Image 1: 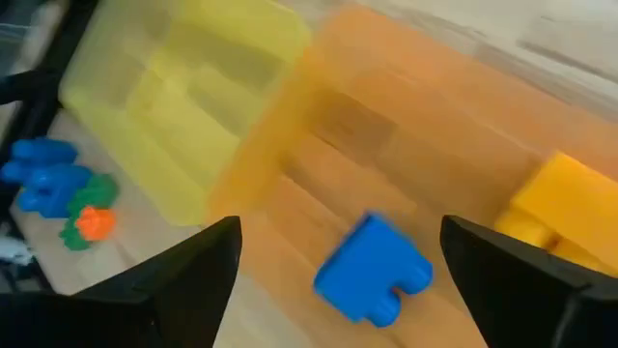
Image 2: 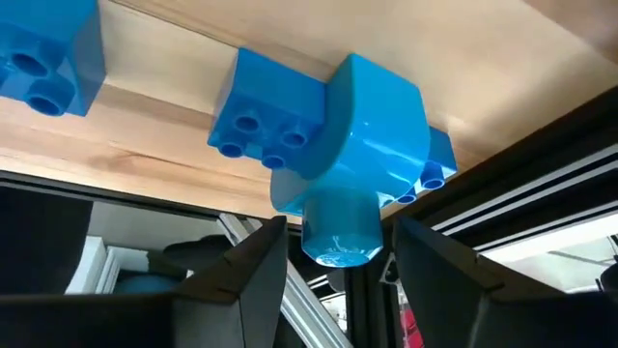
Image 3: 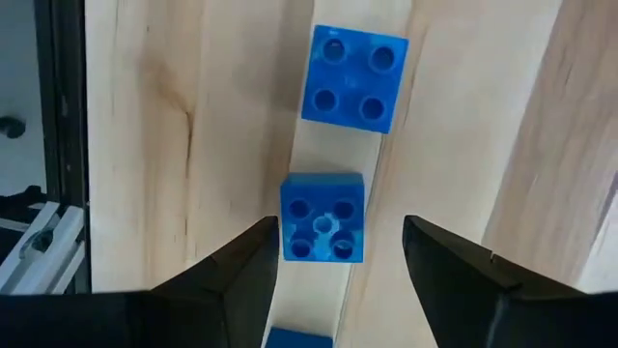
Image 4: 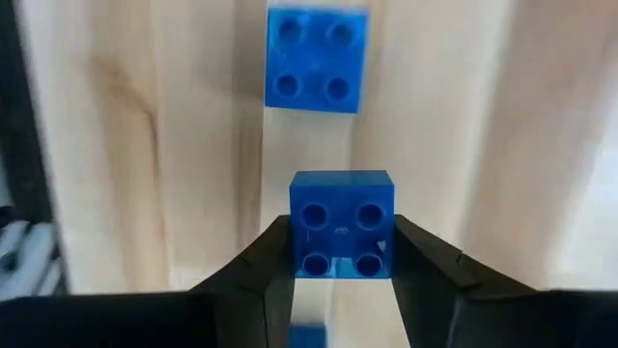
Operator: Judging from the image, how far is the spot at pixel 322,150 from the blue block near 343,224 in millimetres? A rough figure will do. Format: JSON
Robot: {"result_mm": 42}
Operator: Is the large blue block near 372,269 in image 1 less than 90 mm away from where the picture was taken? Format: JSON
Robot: {"result": false}
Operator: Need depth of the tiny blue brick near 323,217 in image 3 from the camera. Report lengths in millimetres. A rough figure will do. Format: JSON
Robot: {"result_mm": 116}
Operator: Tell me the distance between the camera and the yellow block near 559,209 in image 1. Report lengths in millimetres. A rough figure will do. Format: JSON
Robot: {"result_mm": 170}
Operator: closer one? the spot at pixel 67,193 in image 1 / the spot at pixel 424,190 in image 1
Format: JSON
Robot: {"result": "spot at pixel 424,190 in image 1"}
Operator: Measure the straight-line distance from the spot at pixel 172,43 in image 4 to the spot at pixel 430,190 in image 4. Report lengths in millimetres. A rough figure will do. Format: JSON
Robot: {"result_mm": 117}
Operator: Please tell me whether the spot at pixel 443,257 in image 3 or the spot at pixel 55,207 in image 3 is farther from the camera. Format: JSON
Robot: {"result": "spot at pixel 55,207 in image 3"}
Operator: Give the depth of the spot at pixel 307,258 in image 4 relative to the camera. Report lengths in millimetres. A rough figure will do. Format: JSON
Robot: {"result_mm": 94}
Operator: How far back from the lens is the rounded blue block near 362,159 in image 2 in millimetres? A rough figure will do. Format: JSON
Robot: {"result_mm": 93}
